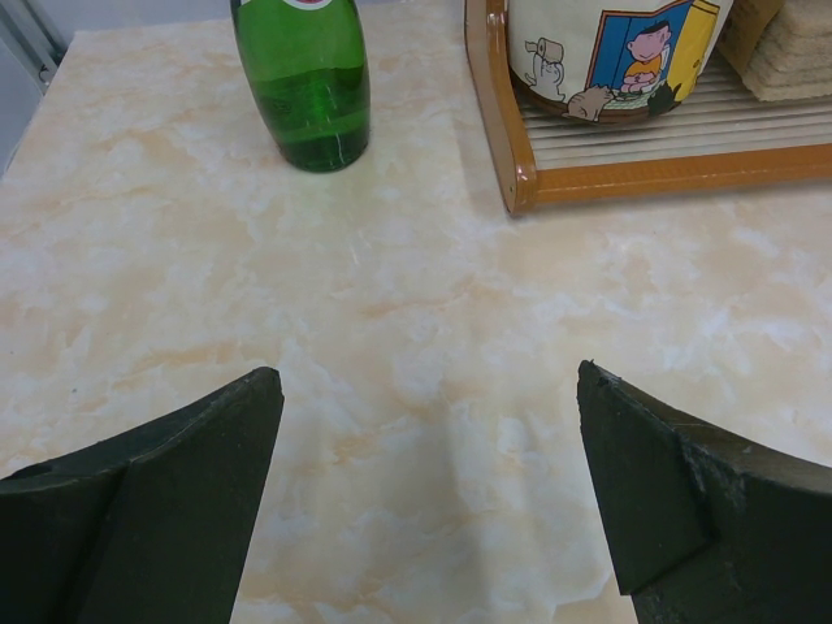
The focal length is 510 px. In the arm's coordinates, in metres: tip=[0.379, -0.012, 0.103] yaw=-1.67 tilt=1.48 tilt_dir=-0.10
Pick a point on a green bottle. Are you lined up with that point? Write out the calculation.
Green bottle: at (302, 46)
Going straight down, the gripper lands at: (436, 471)
Offset right in the picture ≈ -0.061 m
Offset up in the picture ≈ 0.179 m
Picture right, in the arm's axes = (cos(yaw), sin(yaw)) = (cos(-1.67), sin(-1.67)) = (-0.099, -0.995)
Picture up, in the arm's axes = (-sin(yaw), cos(yaw)) = (0.995, -0.099)
Move = offset right × picture right + offset up × picture up = -0.061 × (-0.099, -0.995) + 0.179 × (0.995, -0.099) = (0.184, 0.043) m
Goal = tip + move = (0.379, -0.012) + (0.184, 0.043) = (0.563, 0.031) m
Distance to move = √(0.184² + 0.043²) = 0.189 m
Lined up (within 0.02 m)? 0.189 ≥ 0.02, so no
